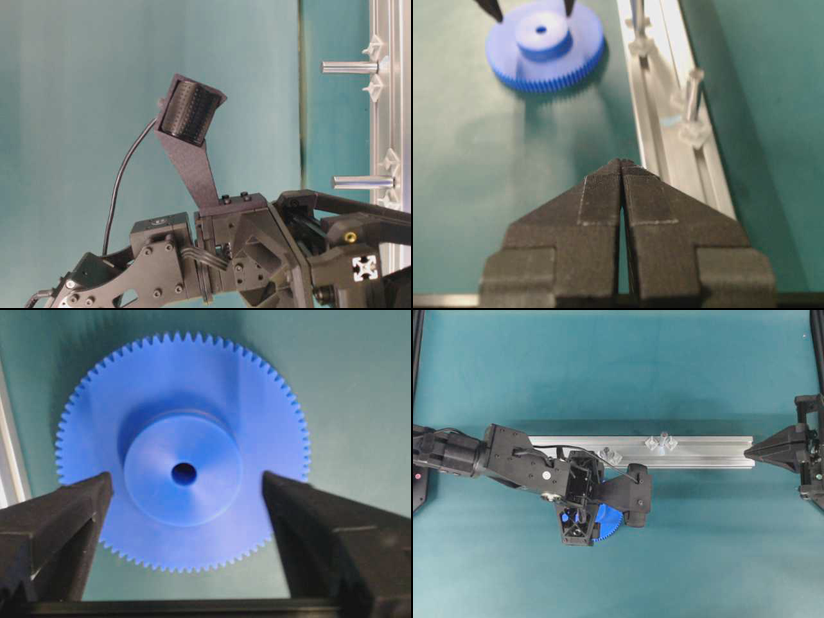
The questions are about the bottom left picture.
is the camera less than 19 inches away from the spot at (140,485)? Yep.
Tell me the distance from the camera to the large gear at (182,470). About 8 inches.
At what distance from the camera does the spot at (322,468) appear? About 9 inches.
